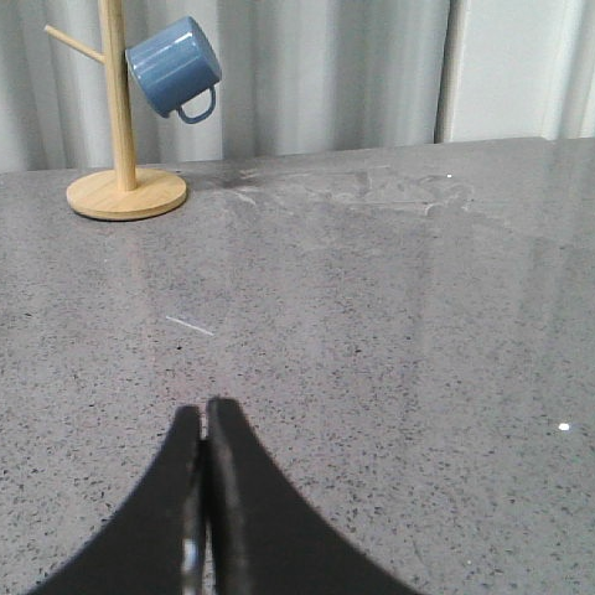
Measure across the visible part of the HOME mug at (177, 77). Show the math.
Physical size ~ 7.7 cm
Opposite edges: (145, 96), (215, 56)
Apparent size = sqrt((215 - 145)**2 + (96 - 56)**2) = 81 px
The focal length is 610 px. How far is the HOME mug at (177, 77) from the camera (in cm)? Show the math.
Distance from the camera = focal length * physical size / apparent size = 610 * 7.7 / 81 = 58.0 cm
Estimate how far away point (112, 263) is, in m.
0.509
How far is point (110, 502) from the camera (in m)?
0.280
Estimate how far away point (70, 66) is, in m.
0.727
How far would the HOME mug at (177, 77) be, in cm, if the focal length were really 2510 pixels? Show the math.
Distance from the camera = focal length * physical size / apparent size = 2510 * 7.7 / 81 = 238.6 cm
